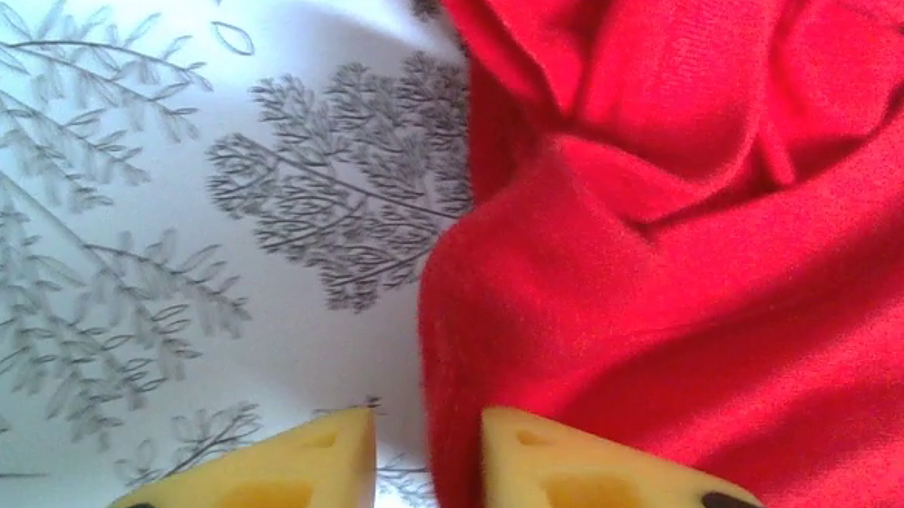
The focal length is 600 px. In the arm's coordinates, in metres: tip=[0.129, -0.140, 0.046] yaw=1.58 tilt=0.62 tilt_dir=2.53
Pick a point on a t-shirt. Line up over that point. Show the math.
T-shirt: pixel (688, 150)
Going straight down, the gripper lands at: (361, 382)
Offset right in the picture ≈ 0.056 m
Offset up in the picture ≈ 0.045 m
Picture right, in the arm's axes = (cos(yaw), sin(yaw)) = (cos(1.58), sin(1.58)) = (-0.009, 1.000)
Picture up, in the arm's axes = (-sin(yaw), cos(yaw)) = (-1.000, -0.009)
Move = offset right × picture right + offset up × picture up = 0.056 × (-0.009, 1.000) + 0.045 × (-1.000, -0.009) = (-0.046, 0.056) m
Target = tip + move = (0.129, -0.140) + (-0.046, 0.056) = (0.083, -0.084) m
Length of the move = √((-0.046)² + 0.056²) = 0.072 m
Lined up to begin with (within 0.02 m)? 0.072 ≥ 0.02, so no
